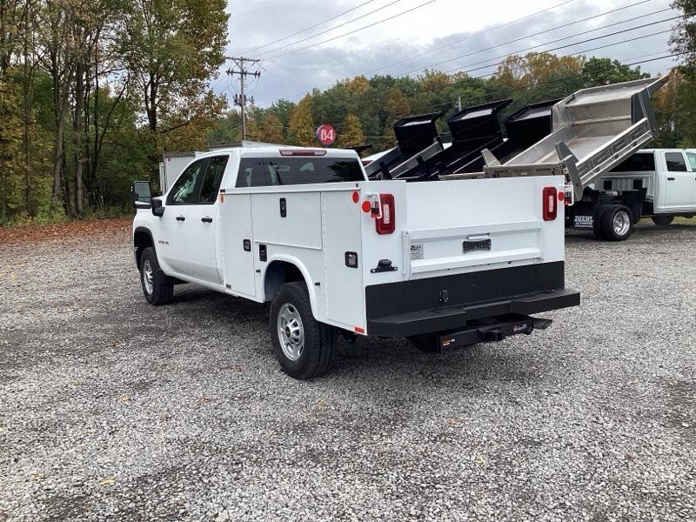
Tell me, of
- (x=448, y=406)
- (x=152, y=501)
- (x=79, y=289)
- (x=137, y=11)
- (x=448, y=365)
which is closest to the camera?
(x=152, y=501)

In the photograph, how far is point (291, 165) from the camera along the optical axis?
21.7 feet

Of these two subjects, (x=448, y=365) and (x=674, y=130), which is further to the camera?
(x=674, y=130)

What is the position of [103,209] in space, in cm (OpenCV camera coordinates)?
(-1282, -271, 3162)

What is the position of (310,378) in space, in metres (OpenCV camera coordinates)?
(-0.32, 0.99, 5.11)

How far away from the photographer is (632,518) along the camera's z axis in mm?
3059

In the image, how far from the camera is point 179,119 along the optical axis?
32.4 metres

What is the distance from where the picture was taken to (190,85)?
1253 inches

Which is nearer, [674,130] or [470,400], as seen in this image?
[470,400]

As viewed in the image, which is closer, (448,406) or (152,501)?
(152,501)

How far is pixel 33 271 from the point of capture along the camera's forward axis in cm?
1235

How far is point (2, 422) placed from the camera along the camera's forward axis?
4.47 metres

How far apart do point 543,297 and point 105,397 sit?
3.66 metres

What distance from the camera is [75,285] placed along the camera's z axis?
33.9 feet

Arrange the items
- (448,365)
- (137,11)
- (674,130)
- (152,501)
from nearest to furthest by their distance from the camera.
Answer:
(152,501) → (448,365) → (137,11) → (674,130)

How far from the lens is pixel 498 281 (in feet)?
15.9

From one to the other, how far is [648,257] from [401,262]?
29.7 ft

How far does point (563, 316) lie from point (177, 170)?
21009 mm

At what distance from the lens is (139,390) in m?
5.08

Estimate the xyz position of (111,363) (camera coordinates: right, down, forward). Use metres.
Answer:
(-2.29, 0.99, 5.85)

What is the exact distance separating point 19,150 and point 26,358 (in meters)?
22.1

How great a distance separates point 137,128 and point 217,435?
3180cm

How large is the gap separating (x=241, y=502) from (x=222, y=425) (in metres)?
1.08
